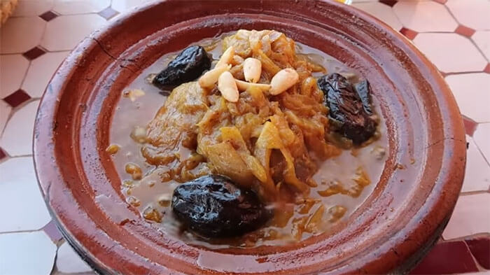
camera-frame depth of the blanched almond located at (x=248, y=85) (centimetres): 38.4
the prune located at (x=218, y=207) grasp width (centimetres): 2.9
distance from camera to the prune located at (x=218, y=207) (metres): 0.359
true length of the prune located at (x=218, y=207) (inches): 1.9
